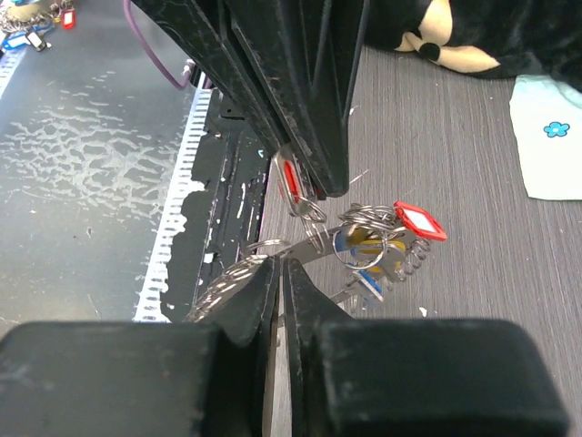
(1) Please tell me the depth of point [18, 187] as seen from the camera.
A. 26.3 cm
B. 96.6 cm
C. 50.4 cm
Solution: C. 50.4 cm
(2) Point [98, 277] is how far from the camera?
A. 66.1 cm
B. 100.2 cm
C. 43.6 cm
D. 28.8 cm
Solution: C. 43.6 cm
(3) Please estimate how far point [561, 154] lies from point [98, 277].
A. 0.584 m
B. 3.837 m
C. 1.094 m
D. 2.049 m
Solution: A. 0.584 m
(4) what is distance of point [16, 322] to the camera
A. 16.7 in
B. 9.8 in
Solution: A. 16.7 in
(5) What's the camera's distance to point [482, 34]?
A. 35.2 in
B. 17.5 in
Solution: B. 17.5 in
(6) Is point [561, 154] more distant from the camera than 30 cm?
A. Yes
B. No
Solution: A. Yes
